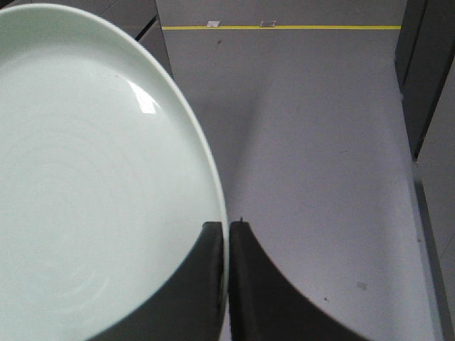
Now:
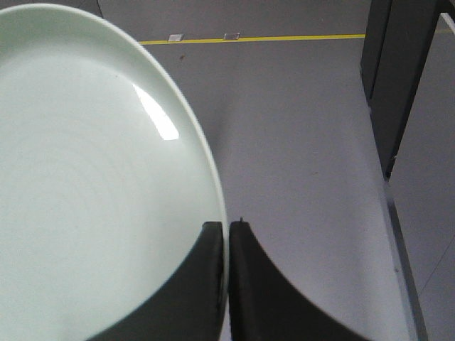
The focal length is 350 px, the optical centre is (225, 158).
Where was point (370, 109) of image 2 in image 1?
[402, 95]
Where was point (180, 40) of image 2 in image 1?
[218, 26]
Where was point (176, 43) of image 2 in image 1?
[214, 29]
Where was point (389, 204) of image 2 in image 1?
[416, 181]
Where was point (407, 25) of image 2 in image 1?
[443, 11]
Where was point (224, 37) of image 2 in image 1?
[260, 24]
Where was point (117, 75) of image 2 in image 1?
moved
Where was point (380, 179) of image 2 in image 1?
[408, 159]
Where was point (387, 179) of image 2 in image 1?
[415, 159]
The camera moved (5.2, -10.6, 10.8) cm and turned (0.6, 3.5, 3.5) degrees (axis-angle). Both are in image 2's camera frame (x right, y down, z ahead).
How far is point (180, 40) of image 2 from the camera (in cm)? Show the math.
Same point in image 1: (218, 26)
Lens distortion: small
Without the rotation = (218, 26) rotated by (-0.6, -3.5, -3.5) degrees = (189, 31)
Shift in x = 189 − 180 = 9 px, too small to triangulate
Depth by eye ≈ 263.7 cm
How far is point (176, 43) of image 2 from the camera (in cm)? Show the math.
Same point in image 1: (214, 29)
Lens distortion: small
Without the rotation = (214, 29) rotated by (-0.6, -3.5, -3.5) degrees = (185, 34)
Shift in x = 185 − 176 = 9 px, too small to triangulate
Depth by eye ≈ 261.0 cm
